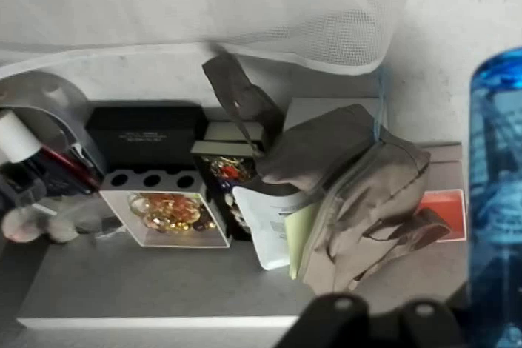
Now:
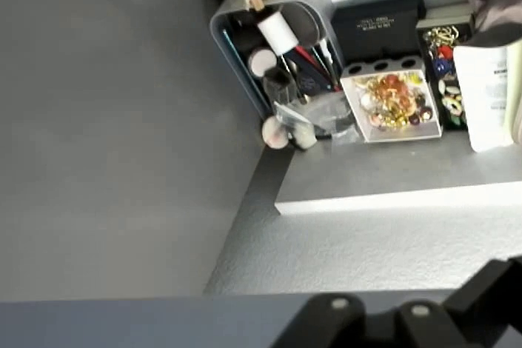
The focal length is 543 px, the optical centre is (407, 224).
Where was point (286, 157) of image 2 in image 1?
[39, 250]
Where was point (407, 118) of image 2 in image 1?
[190, 224]
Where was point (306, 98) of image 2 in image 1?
[61, 196]
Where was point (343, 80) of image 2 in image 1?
[105, 192]
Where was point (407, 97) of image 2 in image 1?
[187, 208]
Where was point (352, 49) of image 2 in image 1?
[115, 154]
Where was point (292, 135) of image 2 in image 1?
[44, 230]
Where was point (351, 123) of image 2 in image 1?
[120, 225]
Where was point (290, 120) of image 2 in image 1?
[40, 214]
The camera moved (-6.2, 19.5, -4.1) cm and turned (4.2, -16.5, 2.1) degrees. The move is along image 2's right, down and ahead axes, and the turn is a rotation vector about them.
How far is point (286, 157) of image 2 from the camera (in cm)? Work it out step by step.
Match in image 1: (39, 250)
Lens distortion: small
Corrected for the turn = (39, 250) rotated by (-4.2, 16.5, -2.1) degrees = (235, 293)
Shift in y = 293 − 157 = 136 px
Pixels from centre = 293 − 224 = 69 px
Depth = (focal length × move down − pixels from centre × move ahead) ÷ shift = (543 × 19.5 − 69 × (-4.1)) ÷ 136 = (10588.5 − (-282.9)) ÷ 136 = 10871.4 ÷ 136 = 79.9 cm
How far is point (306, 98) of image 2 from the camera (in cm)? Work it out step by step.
Match in image 1: (61, 196)
Lens distortion: small
Corrected for the turn = (61, 196) rotated by (-4.2, 16.5, -2.1) degrees = (251, 246)
Shift in y = 246 − 98 = 148 px
Pixels from centre = 246 − 224 = 22 px
Depth = (focal length × move down − pixels from centre × move ahead) ÷ shift = (543 × 19.5 − 22 × (-4.1)) ÷ 148 = (10588.5 − (-90.2)) ÷ 148 = 10678.7 ÷ 148 = 72.2 cm
